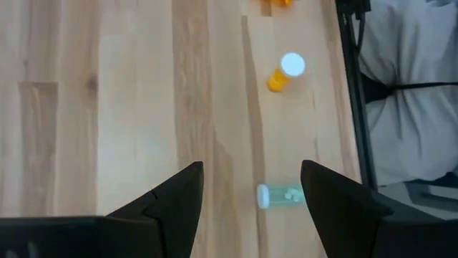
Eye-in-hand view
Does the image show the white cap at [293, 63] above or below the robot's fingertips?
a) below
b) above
b) above
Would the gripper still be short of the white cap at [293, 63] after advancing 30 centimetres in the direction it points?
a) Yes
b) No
b) No
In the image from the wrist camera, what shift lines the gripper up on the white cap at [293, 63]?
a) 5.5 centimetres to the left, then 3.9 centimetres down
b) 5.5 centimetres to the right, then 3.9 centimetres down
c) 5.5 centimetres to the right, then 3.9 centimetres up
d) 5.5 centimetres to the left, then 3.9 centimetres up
c) 5.5 centimetres to the right, then 3.9 centimetres up
